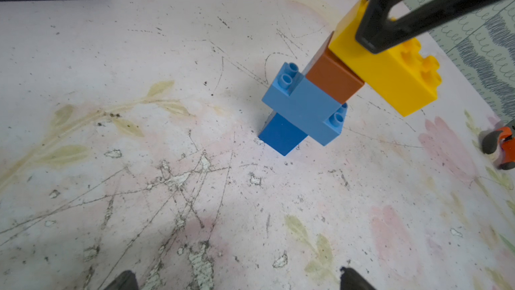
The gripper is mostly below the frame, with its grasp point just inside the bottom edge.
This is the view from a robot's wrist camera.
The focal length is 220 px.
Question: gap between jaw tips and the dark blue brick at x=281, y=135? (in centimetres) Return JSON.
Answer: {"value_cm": 13.0}

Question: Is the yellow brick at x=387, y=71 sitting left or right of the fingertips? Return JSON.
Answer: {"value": "right"}

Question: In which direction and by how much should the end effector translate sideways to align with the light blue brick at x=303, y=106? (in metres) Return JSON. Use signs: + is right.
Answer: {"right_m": 0.047}

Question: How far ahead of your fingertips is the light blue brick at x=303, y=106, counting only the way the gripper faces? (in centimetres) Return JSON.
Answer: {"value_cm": 9.9}

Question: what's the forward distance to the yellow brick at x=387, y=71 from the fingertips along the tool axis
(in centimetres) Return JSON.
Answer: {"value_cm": 7.0}

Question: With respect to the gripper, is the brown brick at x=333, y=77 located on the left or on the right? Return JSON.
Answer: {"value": "right"}

